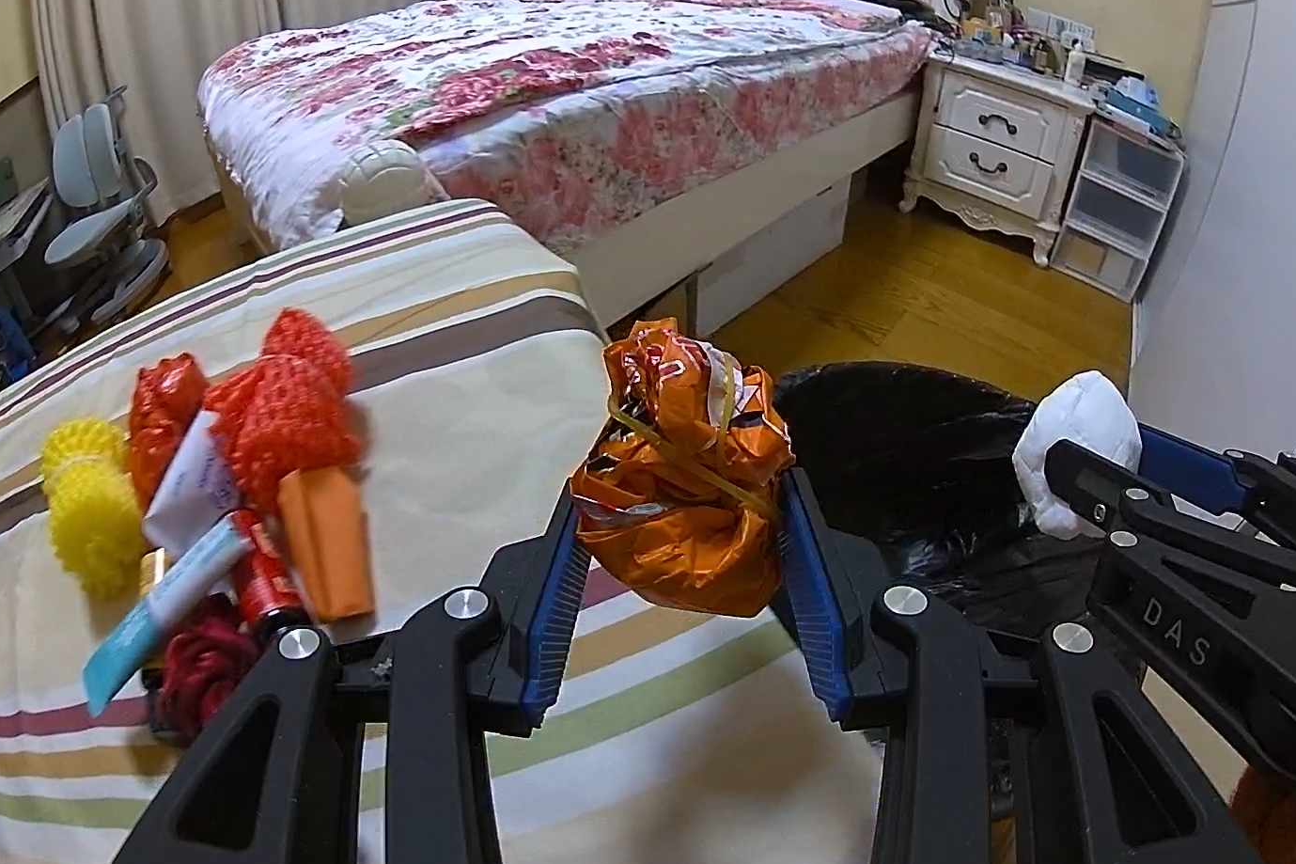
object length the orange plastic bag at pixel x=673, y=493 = 5.1 centimetres
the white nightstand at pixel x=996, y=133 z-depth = 143.3 centimetres
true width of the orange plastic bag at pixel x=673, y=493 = 3.6 centimetres
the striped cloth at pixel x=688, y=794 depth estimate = 11.7 centimetres
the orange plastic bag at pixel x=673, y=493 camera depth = 10.6 centimetres
